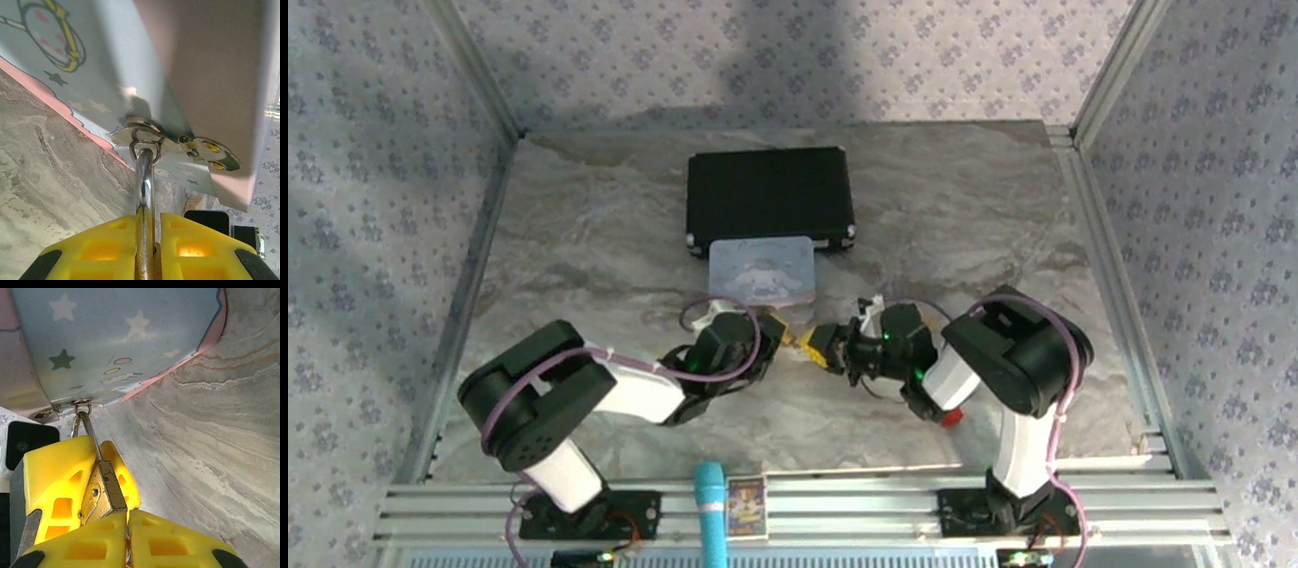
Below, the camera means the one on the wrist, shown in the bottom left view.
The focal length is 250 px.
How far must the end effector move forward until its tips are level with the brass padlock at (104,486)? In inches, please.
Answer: 0.6 inches along the approach axis.
